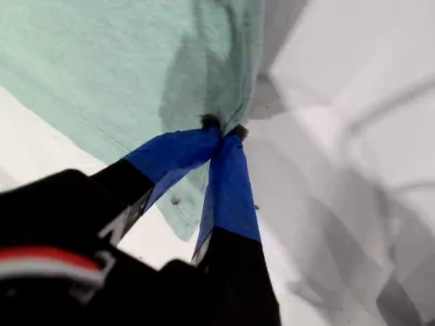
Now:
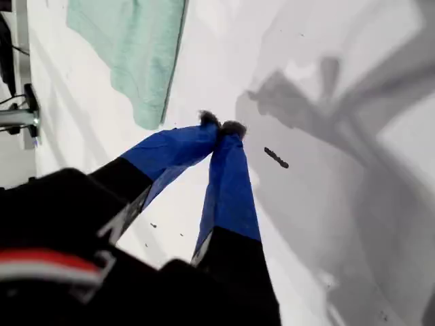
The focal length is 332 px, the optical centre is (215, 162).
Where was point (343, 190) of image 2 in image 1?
[321, 212]
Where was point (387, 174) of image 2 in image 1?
[355, 202]
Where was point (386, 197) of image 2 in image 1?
[355, 217]
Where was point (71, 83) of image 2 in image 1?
out of view
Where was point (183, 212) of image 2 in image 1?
[161, 231]
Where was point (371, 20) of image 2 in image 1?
[342, 96]
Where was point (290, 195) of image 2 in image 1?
[275, 216]
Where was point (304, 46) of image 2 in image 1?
[284, 106]
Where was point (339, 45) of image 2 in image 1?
[316, 110]
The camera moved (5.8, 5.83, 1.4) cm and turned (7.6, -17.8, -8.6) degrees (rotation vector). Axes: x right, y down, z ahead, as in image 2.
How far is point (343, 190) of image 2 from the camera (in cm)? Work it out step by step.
Same point in image 1: (321, 212)
Lens distortion: small
Without the rotation = (321, 212) rotated by (-7.6, 17.8, 8.6) degrees = (443, 299)
Disparity in y = 299 - 190 = 109 px
Pixels from centre = 299 - 162 = 137 px
Depth = (focal length · move down - pixels from centre · move ahead) / disparity = (332 · 5.83 - 137 · 1.4) / 109 = (1935.56 - 191.8) / 109 = 1743.76 / 109 = 16.0 cm
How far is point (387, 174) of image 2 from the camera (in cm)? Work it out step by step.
Same point in image 1: (355, 202)
Lens distortion: small
Without the rotation = (355, 202) rotated by (-7.6, 17.8, 8.6) degrees = (494, 297)
Disparity in y = 297 - 174 = 123 px
Pixels from centre = 297 - 162 = 135 px
Depth = (focal length · move down - pixels from centre · move ahead) / disparity = (332 · 5.83 - 135 · 1.4) / 123 = (1935.56 - 189) / 123 = 1746.56 / 123 = 14.2 cm
